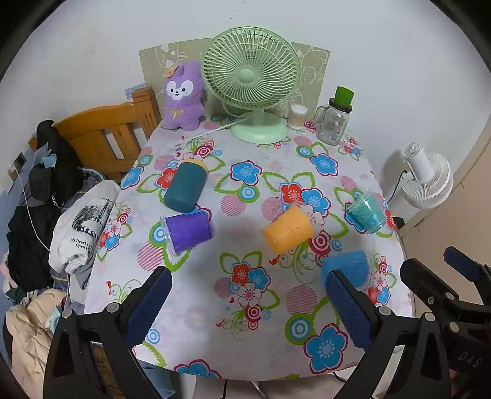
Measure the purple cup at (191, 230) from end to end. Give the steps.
Physical size ≈ 7.3 cm
Edges: (169, 236), (211, 225)
Size in the image = √((211 − 169)² + (236 − 225)²) = 43 px
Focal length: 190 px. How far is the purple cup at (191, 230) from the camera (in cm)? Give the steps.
Depth = focal length × physical size / size in the image = 190 × 7.3 / 43 = 32.3 cm
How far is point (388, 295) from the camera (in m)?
0.29
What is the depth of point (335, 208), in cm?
40.1
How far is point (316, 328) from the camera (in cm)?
26.8
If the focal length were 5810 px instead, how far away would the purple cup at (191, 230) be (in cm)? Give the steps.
Depth = focal length × physical size / size in the image = 5810 × 7.3 / 43 = 986.3 cm
